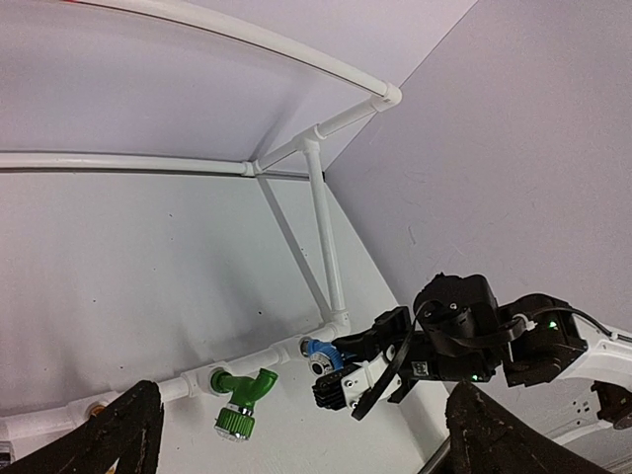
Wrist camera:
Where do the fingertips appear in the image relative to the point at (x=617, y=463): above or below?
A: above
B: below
A
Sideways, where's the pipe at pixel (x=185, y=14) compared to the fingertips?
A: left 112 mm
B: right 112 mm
A
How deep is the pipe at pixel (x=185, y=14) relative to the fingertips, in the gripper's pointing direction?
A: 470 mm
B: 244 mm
B
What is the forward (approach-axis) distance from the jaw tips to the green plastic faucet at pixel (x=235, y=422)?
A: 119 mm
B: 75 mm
A
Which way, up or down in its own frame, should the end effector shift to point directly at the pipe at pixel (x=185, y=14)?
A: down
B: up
B
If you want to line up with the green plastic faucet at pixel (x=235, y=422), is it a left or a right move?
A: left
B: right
A
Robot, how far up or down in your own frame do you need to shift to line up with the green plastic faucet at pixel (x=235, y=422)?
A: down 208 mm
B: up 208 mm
A
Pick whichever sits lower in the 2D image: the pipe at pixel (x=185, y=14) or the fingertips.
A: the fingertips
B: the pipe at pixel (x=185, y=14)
A
